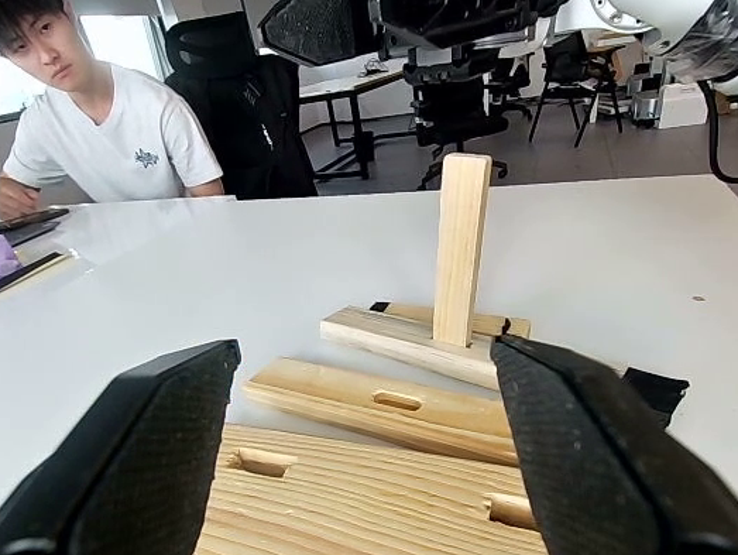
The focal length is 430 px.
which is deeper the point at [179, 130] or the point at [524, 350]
the point at [179, 130]

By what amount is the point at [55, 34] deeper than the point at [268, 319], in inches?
about 16.8 in

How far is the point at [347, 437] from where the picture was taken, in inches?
about 9.8 in

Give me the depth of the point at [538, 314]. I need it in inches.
about 13.7 in

